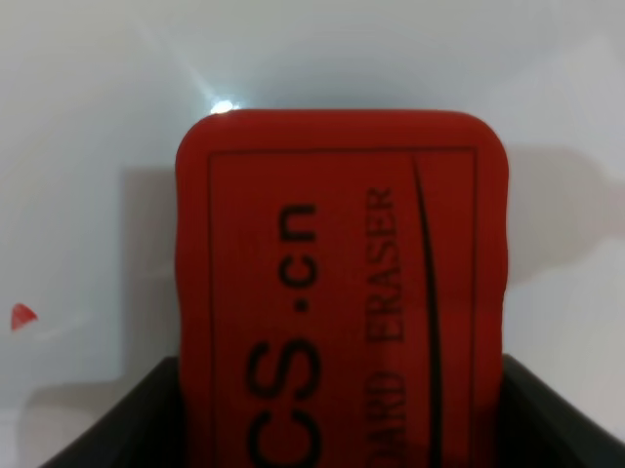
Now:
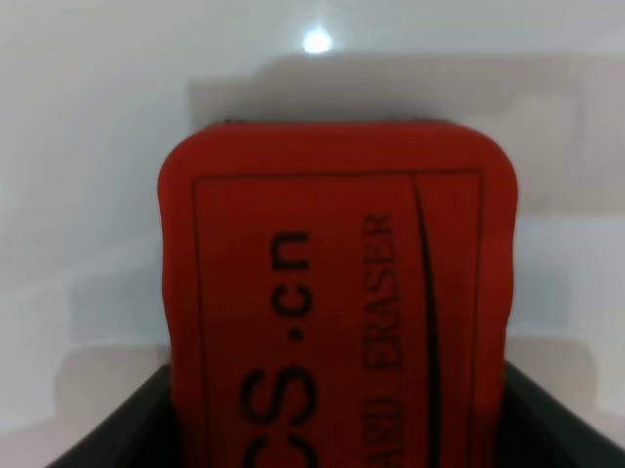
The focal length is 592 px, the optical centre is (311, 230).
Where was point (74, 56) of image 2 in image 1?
out of view
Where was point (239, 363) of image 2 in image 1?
moved
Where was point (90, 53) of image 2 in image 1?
out of view
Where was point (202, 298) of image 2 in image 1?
moved
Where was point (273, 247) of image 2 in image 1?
moved
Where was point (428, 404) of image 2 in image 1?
moved
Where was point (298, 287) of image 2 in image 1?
moved
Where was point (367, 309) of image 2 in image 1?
moved
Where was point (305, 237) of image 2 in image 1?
moved
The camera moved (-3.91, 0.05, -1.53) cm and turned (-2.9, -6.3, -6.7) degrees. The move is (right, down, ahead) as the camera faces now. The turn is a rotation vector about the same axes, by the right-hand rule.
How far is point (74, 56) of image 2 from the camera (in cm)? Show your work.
Same point in image 1: out of view, so can't triangulate
Estimated depth ~ 9.8 cm
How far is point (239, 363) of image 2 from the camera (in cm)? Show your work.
Same point in image 1: it moved, so can't triangulate
Estimated depth ~ 8.8 cm
